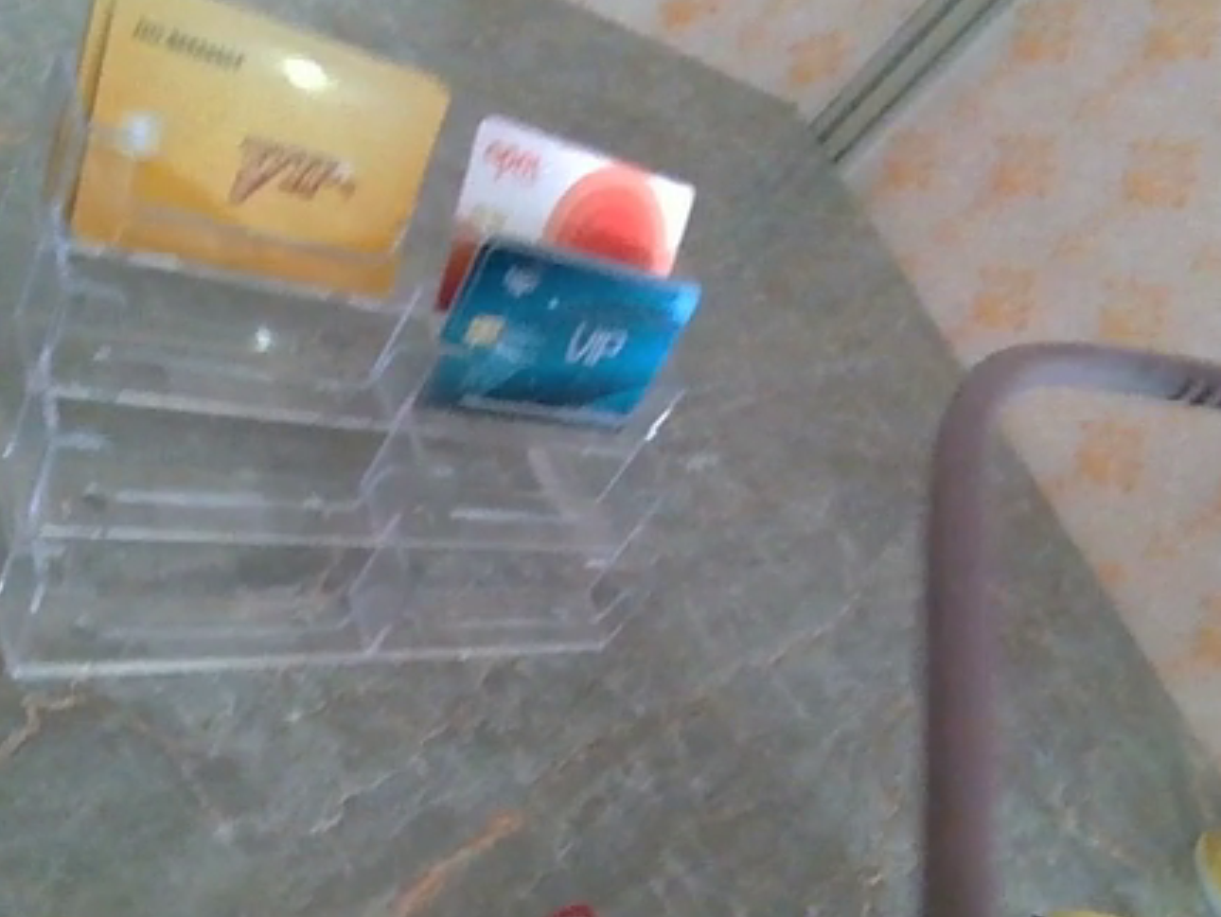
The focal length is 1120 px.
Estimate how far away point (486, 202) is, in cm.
31.2
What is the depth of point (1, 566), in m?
0.274
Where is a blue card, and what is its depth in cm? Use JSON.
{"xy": [549, 333], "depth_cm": 33.1}
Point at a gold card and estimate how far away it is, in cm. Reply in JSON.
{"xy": [254, 146], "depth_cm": 26.5}
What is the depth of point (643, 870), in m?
0.346
